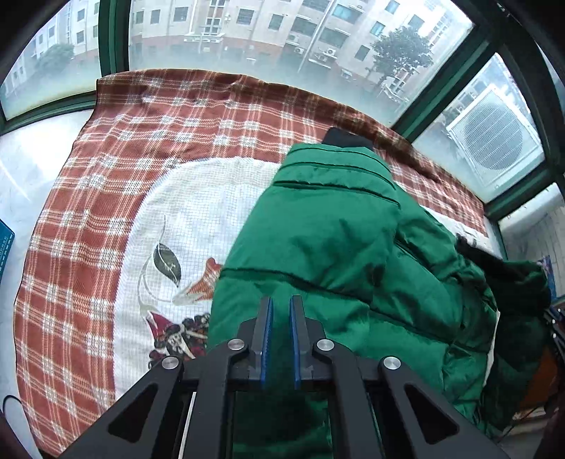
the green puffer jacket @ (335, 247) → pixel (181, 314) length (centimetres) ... 15.0
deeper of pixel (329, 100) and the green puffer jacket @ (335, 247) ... pixel (329, 100)
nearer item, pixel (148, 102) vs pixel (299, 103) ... pixel (148, 102)
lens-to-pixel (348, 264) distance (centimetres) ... 17.1
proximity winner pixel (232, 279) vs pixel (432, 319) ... pixel (232, 279)
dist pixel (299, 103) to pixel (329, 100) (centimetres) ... 6.0
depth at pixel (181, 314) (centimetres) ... 17.7
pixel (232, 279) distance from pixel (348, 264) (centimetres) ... 9.3
